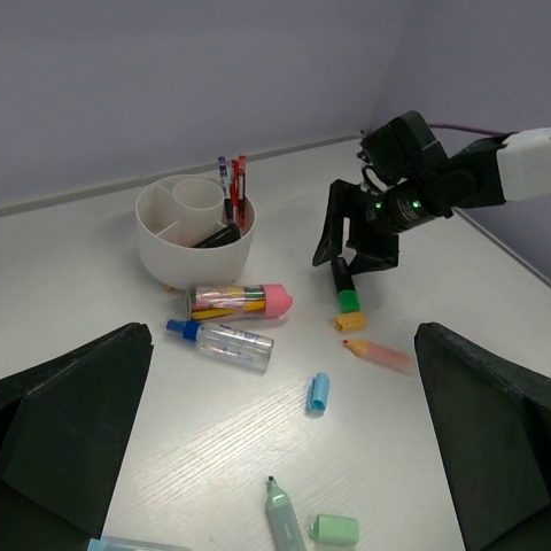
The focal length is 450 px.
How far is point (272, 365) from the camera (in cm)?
54.1
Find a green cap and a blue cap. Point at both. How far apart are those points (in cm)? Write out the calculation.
Green cap: pixel (331, 528), depth ≈ 41.6 cm
Blue cap: pixel (320, 383), depth ≈ 51.8 cm
Offset in the image plane ≈ 11.3 cm
Depth offset = 51.8 - 41.6 = 10.2 cm
Total distance = √(offset in the image plane² + depth offset²) = √(11.3² + 10.2²) = 15.2 cm
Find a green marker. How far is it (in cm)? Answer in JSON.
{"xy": [279, 510], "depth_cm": 41.8}
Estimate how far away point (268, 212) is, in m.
0.739
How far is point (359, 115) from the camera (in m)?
1.001
